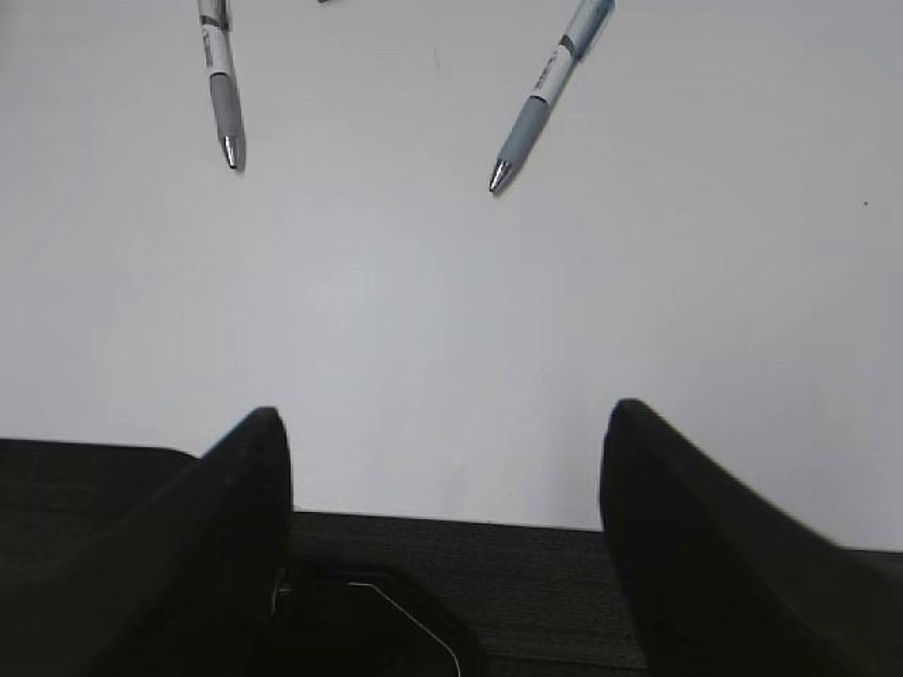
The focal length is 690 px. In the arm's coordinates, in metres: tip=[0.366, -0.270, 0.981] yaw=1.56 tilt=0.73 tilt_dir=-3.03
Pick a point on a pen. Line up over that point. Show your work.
Pen: pixel (546, 90)
Spot straight below the gripper: (489, 498)
Gap right in the picture ≈ 0.035 m
Gap up in the picture ≈ 0.198 m
Picture right, in the arm's axes = (cos(yaw), sin(yaw)) = (cos(1.56), sin(1.56)) = (0.011, 1.000)
Picture up, in the arm's axes = (-sin(yaw), cos(yaw)) = (-1.000, 0.011)
Move = gap right × picture right + gap up × picture up = 0.035 × (0.011, 1.000) + 0.198 × (-1.000, 0.011) = (-0.198, 0.037) m
Target = tip + move = (0.366, -0.270) + (-0.198, 0.037) = (0.168, -0.233) m
Distance to move = √((-0.198)² + 0.037²) = 0.201 m
Lined up before moving (within 0.02 m)? 0.201 ≥ 0.02, so no
